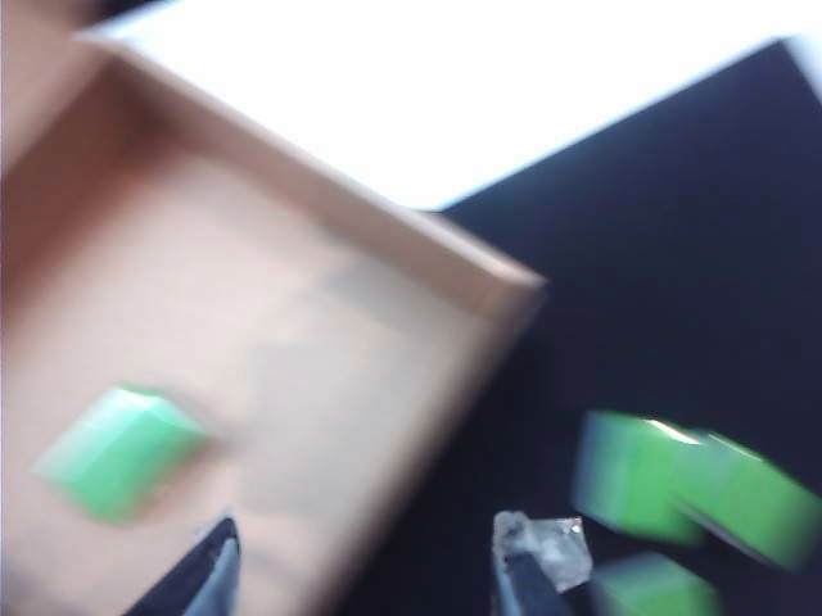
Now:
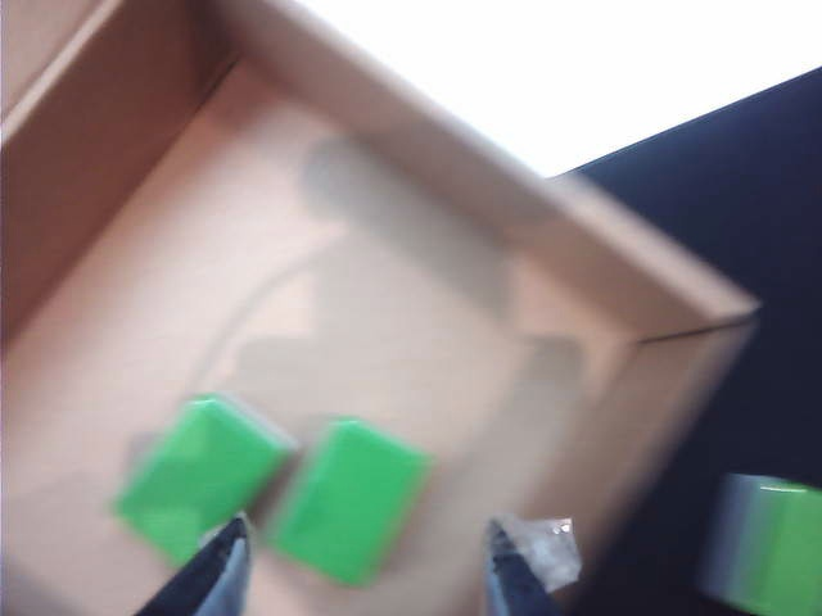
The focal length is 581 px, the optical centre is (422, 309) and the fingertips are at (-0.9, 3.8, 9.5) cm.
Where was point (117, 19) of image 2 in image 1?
[66, 109]
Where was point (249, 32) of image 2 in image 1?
[166, 112]
